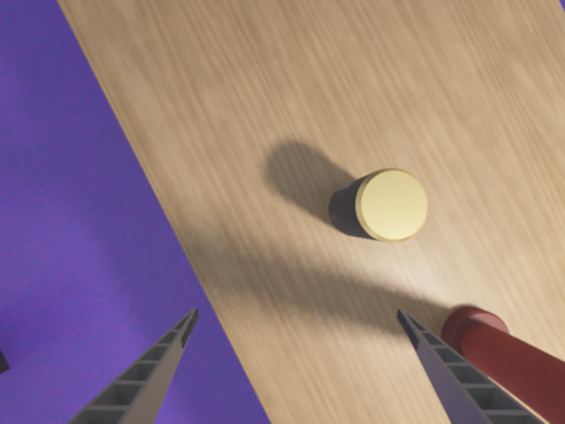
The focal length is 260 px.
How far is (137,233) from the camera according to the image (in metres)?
0.96

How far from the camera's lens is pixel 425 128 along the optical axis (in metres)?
0.37

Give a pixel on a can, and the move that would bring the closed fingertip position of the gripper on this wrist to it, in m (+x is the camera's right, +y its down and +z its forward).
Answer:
(380, 206), offset (0.086, -0.060, 0.108)

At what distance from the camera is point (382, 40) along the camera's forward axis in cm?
37.3

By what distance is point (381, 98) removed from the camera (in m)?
0.37

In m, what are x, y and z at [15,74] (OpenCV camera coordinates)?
(-0.967, -0.497, 0.944)

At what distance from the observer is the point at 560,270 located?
1.260 feet

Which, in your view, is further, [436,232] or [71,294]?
[71,294]

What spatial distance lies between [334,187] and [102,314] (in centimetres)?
101.0

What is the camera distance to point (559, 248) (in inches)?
15.17

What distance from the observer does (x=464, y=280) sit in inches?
14.61

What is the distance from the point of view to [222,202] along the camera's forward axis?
1.134 ft

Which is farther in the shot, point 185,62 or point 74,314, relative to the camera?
point 74,314

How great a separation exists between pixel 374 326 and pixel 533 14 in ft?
1.72

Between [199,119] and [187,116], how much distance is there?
1.5cm

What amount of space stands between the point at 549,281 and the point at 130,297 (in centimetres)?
112.5

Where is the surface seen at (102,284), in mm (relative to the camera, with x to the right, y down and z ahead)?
(-651, 264, 945)
